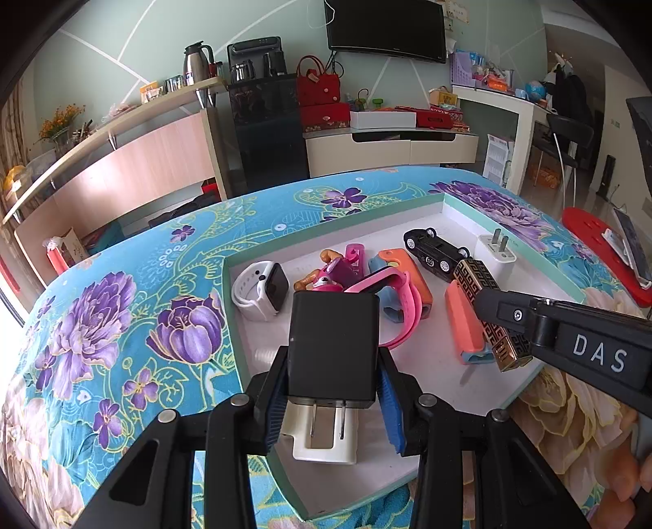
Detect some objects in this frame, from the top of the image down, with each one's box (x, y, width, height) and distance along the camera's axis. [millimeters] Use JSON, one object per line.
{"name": "red handbag", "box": [297, 55, 44, 51], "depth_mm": 1083}
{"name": "white shallow tray", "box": [229, 197, 353, 322], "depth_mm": 109}
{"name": "white power adapter", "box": [473, 228, 44, 61], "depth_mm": 182}
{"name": "black toy car", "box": [404, 228, 67, 54], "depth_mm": 210}
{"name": "pink toy", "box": [294, 243, 70, 49], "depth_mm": 193}
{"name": "orange blue plastic case", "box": [368, 248, 65, 75], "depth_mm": 182}
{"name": "white smartwatch", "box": [231, 261, 58, 60], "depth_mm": 189}
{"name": "orange blue plastic case", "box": [445, 280, 50, 84], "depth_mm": 150}

